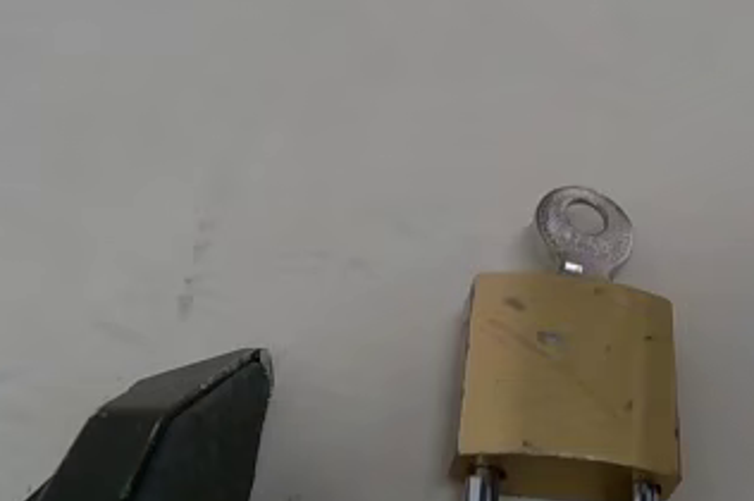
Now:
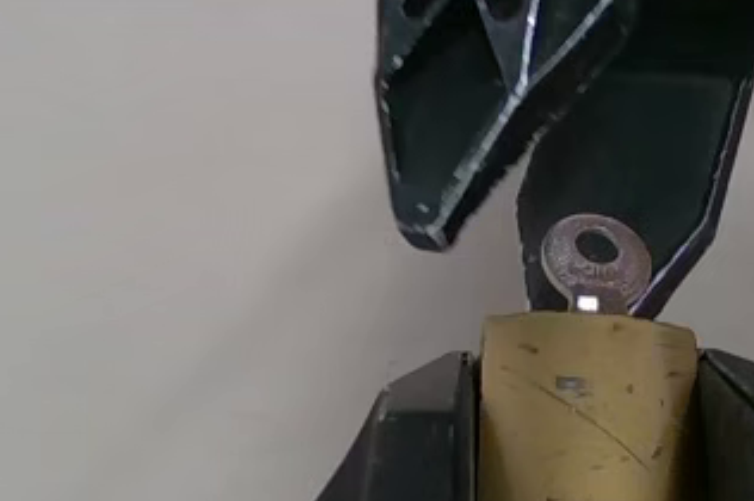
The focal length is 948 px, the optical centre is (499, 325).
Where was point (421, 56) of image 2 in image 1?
moved
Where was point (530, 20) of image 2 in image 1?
moved
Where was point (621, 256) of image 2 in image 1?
moved
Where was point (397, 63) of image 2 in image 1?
moved
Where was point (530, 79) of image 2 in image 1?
moved
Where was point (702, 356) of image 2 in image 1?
on the gripper
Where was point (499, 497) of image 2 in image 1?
on the gripper
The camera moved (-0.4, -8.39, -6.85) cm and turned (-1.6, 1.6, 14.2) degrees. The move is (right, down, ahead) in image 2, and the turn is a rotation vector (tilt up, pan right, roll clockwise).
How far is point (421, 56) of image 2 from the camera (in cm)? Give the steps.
Match in image 1: it moved, so can't triangulate
Estimated depth ≈ 8.8 cm
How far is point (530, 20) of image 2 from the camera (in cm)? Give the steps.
Match in image 1: it moved, so can't triangulate
Estimated depth ≈ 7.8 cm
